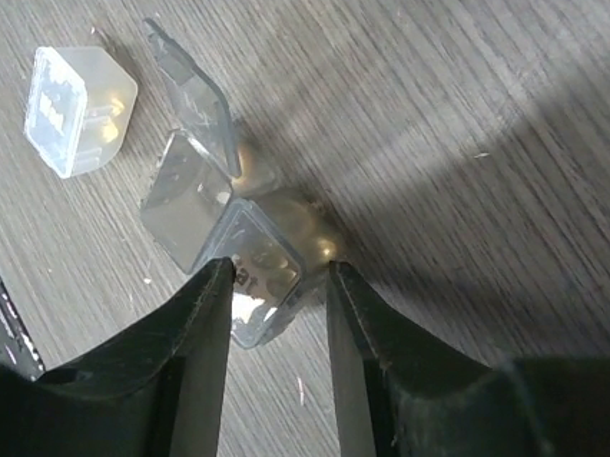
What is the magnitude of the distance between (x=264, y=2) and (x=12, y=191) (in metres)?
0.183

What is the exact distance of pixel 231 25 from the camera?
0.156m

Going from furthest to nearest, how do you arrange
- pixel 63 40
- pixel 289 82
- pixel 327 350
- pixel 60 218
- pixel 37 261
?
pixel 37 261, pixel 60 218, pixel 63 40, pixel 327 350, pixel 289 82

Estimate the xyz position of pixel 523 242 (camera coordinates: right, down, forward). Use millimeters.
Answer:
(48, 3, 125)

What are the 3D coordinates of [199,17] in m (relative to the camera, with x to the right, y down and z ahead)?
(-0.031, -0.062, 0.163)

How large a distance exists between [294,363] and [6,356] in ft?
0.763

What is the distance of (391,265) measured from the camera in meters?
0.148

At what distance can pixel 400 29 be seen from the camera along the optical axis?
0.127 metres

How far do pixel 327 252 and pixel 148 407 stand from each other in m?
0.088

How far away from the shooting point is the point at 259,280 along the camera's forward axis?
145 millimetres

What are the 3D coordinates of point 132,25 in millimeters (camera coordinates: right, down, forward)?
(-57, -67, 181)

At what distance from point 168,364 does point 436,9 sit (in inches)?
3.62

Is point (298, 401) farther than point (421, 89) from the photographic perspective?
Yes

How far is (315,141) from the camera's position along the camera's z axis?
0.151 metres

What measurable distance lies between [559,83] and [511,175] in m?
0.021

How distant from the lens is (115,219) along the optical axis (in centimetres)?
22.0

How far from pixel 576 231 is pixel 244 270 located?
0.079 metres

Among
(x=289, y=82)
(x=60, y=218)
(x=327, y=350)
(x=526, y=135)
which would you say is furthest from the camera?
(x=60, y=218)

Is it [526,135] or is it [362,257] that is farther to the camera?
[362,257]

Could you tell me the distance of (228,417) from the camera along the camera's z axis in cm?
21.2

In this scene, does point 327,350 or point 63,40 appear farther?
point 63,40

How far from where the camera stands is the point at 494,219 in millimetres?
127

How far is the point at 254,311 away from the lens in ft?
0.486
